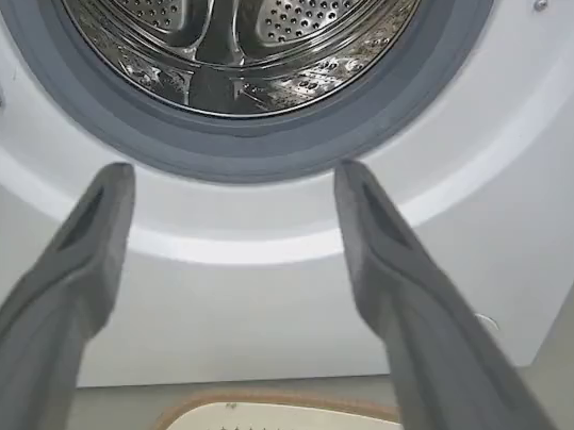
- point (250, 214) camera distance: 0.47 m
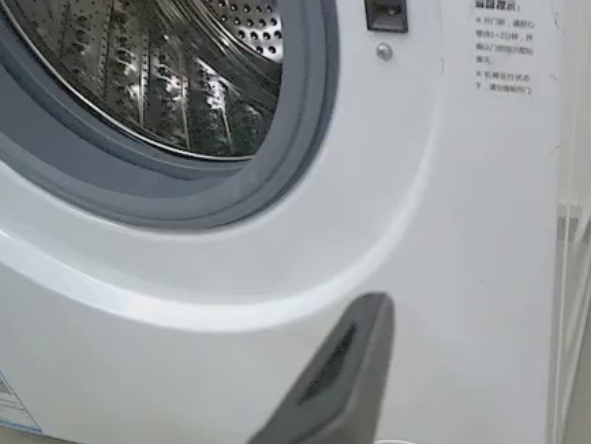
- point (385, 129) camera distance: 0.41 m
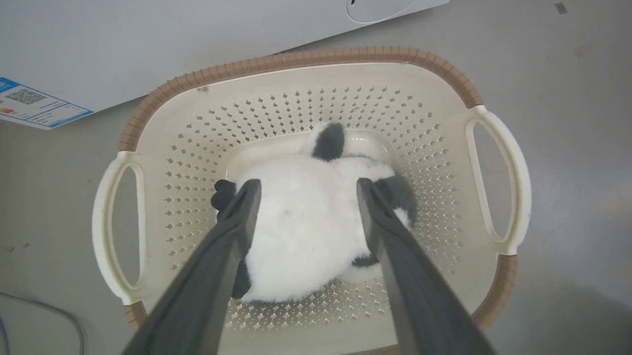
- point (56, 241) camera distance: 0.34 m
